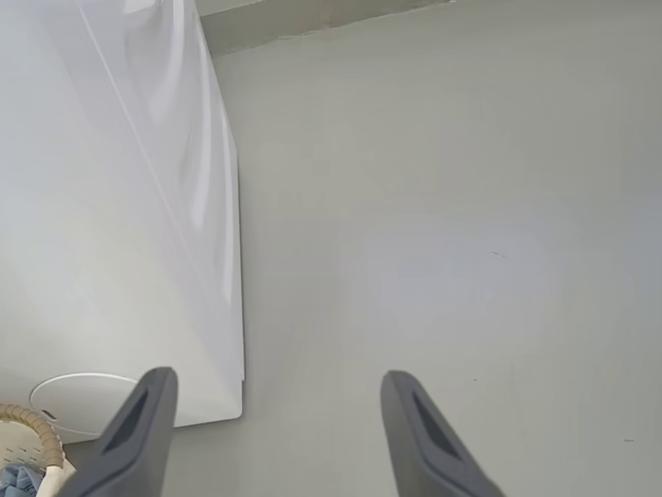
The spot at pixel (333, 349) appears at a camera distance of 48.1 cm.
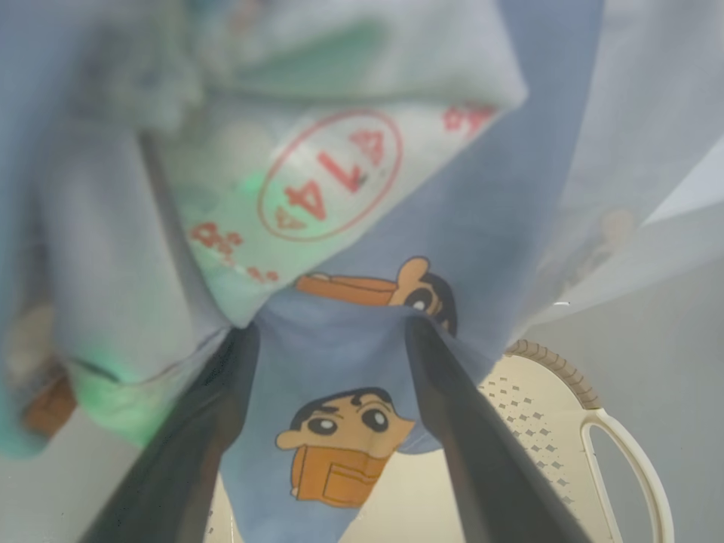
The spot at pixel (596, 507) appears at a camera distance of 24.2 cm.
